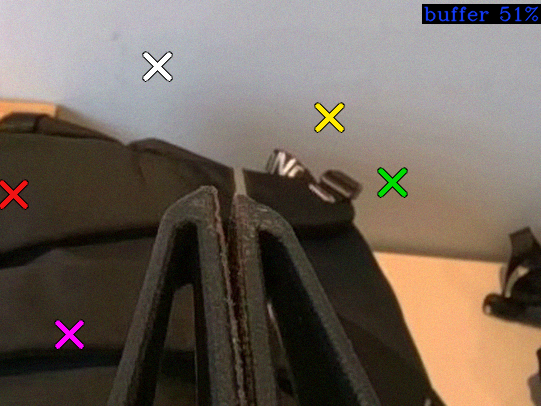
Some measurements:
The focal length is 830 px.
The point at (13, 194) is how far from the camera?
From the look of it, the point at (13, 194) is 52.7 cm from the camera.
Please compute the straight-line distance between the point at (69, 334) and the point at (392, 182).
The Euclidean distance from the point at (69, 334) to the point at (392, 182) measures 47.1 cm.
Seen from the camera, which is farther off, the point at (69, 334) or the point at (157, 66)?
For the point at (69, 334) versus the point at (157, 66), the deeper object is the point at (157, 66).
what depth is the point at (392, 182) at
The distance between the lens and the point at (392, 182) is 83.5 cm.
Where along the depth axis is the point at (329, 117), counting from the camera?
The depth of the point at (329, 117) is 77.9 cm.
